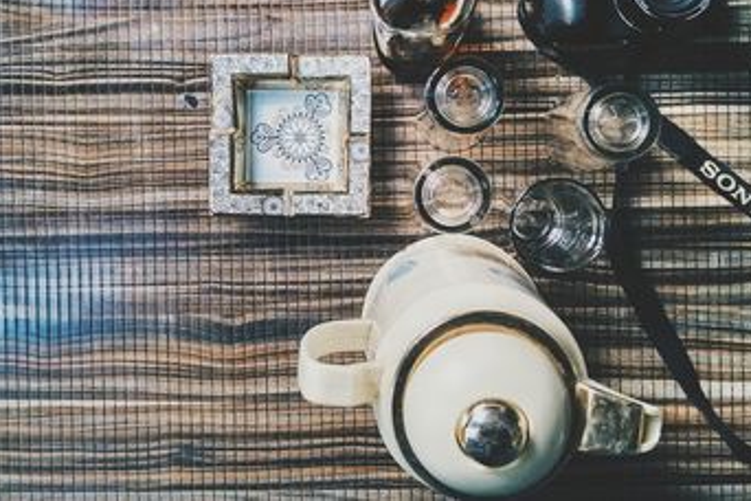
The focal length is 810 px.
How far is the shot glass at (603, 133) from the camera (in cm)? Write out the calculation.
Opposite edges: (548, 128), (659, 128)
Physical size ≈ 11.8 cm
Size in the image = 659 − 548 = 111 px
Depth = focal length × physical size / size in the image = 810 × 11.8 / 111 = 86.1 cm
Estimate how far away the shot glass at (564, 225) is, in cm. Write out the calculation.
Opposite edges: (508, 225), (607, 225)
Physical size ≈ 11.3 cm
Size in the image = 607 − 508 = 99 px
Depth = focal length × physical size / size in the image = 810 × 11.3 / 99 = 92.5 cm
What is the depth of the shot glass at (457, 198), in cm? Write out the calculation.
Opposite edges: (413, 194), (491, 194)
Physical size ≈ 8.8 cm
Size in the image = 491 − 413 = 78 px
Depth = focal length × physical size / size in the image = 810 × 8.8 / 78 = 91.4 cm
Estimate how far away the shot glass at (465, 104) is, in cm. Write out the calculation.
Opposite edges: (460, 56), (460, 151)
Physical size ≈ 10.4 cm
Size in the image = 151 − 56 = 95 px
Depth = focal length × physical size / size in the image = 810 × 10.4 / 95 = 88.7 cm
